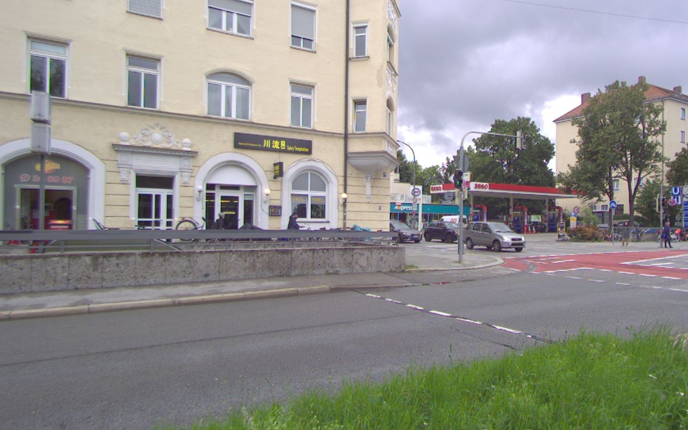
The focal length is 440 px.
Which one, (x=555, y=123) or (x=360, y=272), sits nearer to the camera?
(x=360, y=272)

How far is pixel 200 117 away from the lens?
18420 millimetres

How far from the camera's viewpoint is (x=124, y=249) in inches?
381

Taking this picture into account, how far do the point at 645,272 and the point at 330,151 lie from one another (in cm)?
1358

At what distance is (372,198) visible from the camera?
22.1 m

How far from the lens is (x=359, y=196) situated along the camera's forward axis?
21.8m

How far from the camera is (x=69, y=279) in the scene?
9267 mm

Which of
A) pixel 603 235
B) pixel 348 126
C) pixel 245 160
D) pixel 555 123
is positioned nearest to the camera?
pixel 245 160

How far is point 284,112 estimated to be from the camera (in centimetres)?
2009

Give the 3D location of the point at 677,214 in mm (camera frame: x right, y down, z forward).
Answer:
(32005, -75, 40526)

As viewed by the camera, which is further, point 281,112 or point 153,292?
point 281,112

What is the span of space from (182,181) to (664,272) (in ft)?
56.1

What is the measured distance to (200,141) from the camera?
18454 millimetres

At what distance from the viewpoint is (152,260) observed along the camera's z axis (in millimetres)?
9936

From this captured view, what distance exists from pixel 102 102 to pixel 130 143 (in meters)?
1.64

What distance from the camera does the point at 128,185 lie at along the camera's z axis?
1731 cm

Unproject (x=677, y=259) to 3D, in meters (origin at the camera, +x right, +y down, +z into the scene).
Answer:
(12.74, 1.65, 16.18)

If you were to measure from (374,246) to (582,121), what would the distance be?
38.0 meters

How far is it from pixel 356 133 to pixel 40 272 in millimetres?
14564

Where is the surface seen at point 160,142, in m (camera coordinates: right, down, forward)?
(-7.08, -2.70, 17.75)

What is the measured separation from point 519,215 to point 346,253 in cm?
4840

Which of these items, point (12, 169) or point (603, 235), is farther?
point (603, 235)

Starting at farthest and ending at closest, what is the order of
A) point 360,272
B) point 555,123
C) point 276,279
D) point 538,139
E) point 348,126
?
point 538,139 → point 555,123 → point 348,126 → point 360,272 → point 276,279
